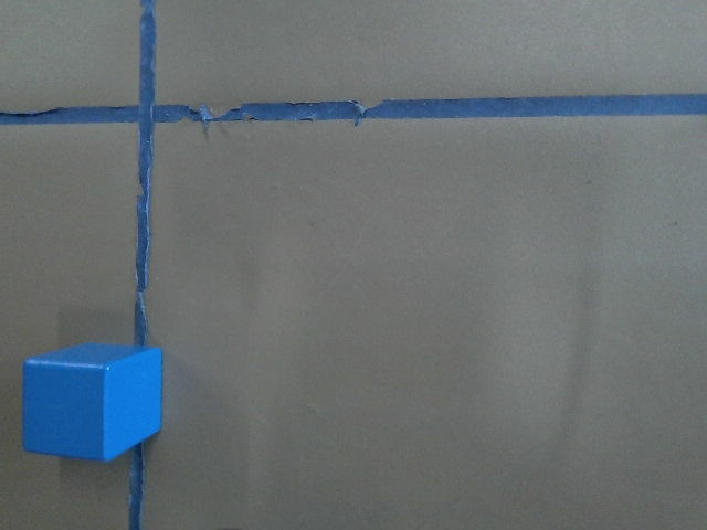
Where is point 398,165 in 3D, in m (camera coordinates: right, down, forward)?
(0.024, -0.053, 0.274)

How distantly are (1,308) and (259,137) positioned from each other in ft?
0.651

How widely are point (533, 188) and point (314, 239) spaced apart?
0.119 m

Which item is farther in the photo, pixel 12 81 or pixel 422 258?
pixel 12 81

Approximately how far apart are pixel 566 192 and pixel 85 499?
332 mm

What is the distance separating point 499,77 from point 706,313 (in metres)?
0.156

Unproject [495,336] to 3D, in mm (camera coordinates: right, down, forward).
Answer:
(74, 38, 267)

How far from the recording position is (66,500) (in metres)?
0.315

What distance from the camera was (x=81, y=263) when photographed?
30.9 centimetres

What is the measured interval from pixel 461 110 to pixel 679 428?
0.639 ft

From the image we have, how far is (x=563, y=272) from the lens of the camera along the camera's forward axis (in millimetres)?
261

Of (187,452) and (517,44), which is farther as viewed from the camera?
(187,452)

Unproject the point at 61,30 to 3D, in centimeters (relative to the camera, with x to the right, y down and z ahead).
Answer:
(-17.7, -14.1, 30.8)

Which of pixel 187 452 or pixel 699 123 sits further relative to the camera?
pixel 187 452

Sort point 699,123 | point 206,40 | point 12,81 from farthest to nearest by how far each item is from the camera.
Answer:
point 12,81 → point 206,40 → point 699,123

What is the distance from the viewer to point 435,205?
0.271 m

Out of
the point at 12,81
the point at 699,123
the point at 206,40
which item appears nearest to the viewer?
the point at 699,123

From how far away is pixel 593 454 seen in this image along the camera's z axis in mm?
260

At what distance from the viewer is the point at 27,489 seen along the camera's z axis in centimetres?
32.0

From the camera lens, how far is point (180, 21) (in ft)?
0.964

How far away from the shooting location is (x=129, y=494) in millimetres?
306

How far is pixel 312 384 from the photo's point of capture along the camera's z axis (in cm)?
28.5

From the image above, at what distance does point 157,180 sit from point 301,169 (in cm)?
8.7
